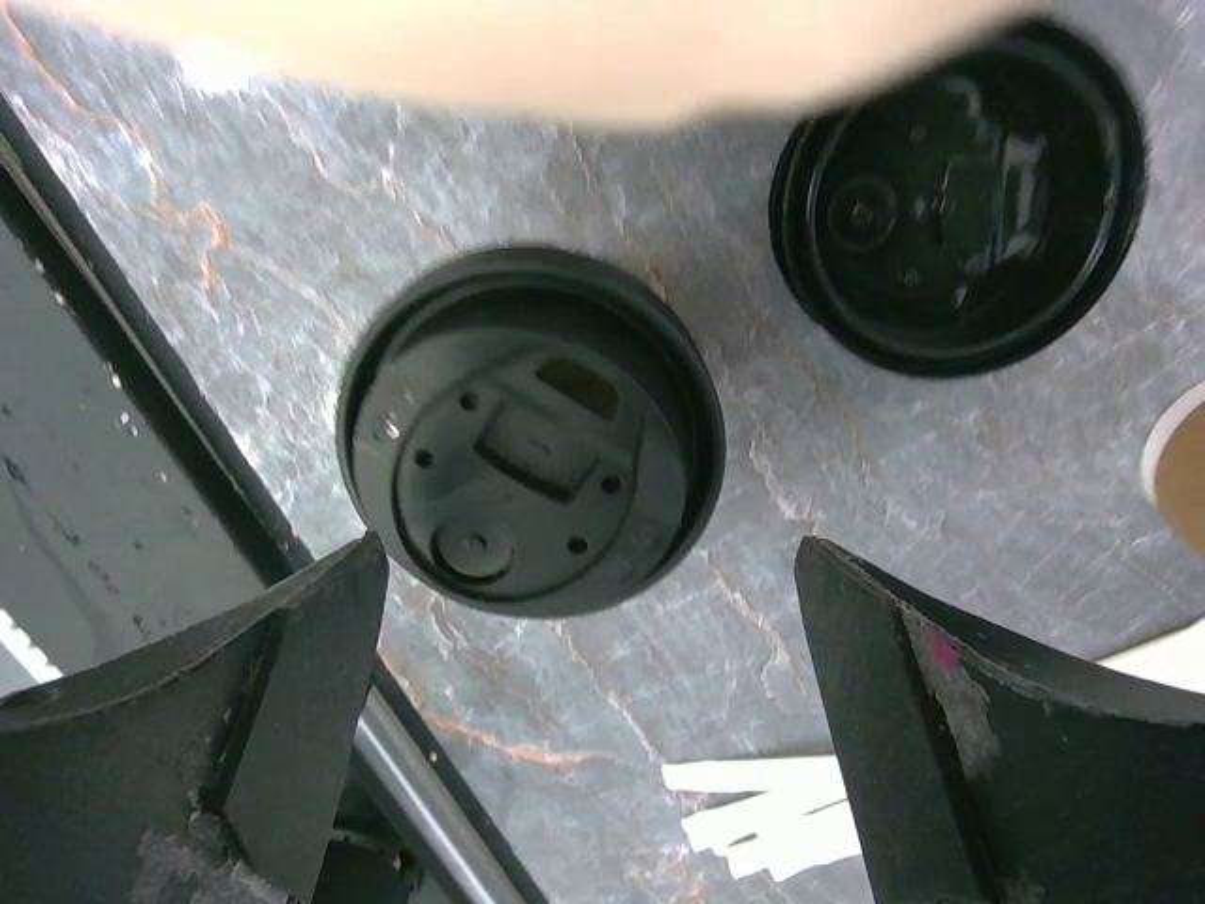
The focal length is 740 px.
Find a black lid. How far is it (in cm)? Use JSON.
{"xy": [533, 424], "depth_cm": 14.9}
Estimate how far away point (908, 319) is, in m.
0.207
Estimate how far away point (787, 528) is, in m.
0.274
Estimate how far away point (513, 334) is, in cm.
14.1
